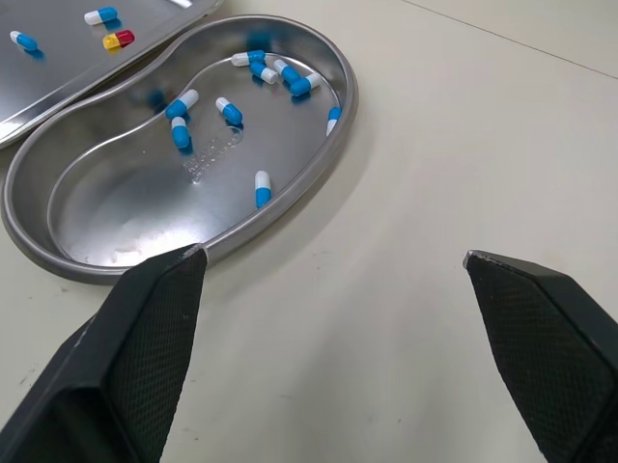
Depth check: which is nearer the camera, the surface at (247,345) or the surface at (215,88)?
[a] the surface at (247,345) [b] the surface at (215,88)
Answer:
a
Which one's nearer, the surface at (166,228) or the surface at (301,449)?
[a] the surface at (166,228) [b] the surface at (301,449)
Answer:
b
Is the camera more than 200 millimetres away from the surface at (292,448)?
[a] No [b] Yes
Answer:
a
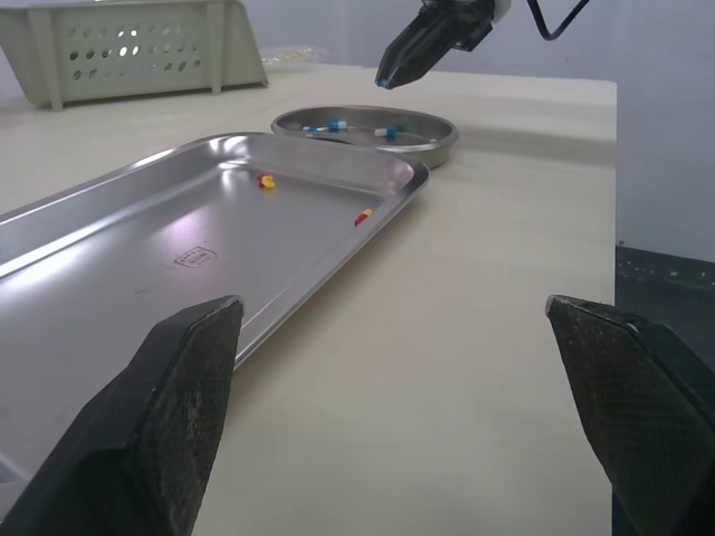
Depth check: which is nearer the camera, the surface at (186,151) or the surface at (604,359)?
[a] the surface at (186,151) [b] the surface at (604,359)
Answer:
b
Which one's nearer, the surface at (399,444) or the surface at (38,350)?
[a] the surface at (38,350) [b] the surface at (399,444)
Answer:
b
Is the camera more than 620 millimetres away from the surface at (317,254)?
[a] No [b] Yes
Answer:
a
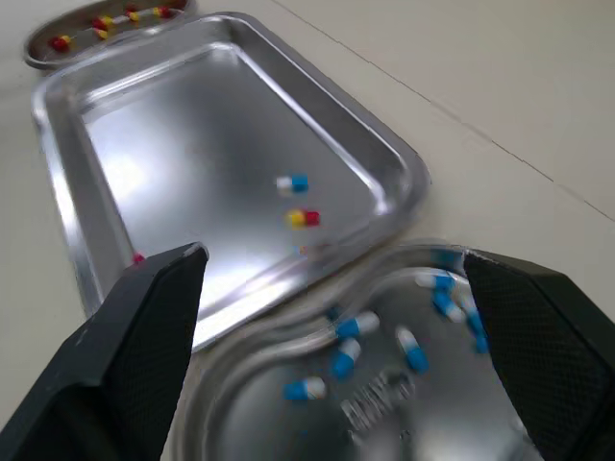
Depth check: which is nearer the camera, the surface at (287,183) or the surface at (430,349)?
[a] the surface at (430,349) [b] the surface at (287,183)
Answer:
a
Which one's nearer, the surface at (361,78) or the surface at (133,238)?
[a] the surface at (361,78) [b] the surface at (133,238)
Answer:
b
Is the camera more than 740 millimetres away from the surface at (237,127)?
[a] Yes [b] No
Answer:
b
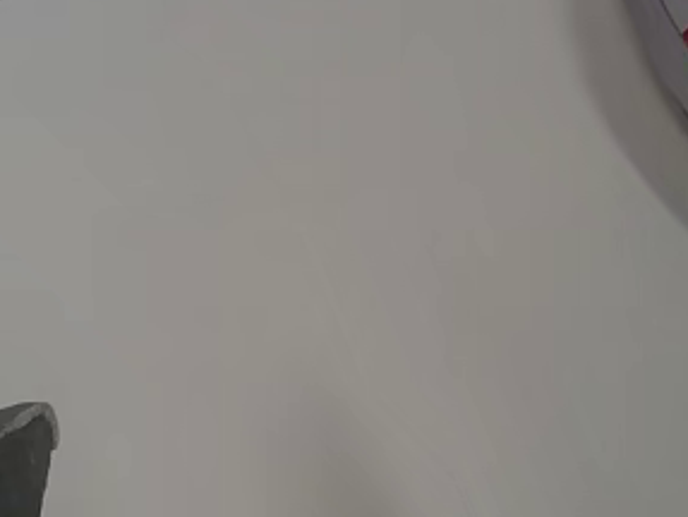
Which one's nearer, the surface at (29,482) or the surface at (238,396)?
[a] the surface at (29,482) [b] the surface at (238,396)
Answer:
a
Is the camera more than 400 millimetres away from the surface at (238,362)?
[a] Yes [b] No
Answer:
b
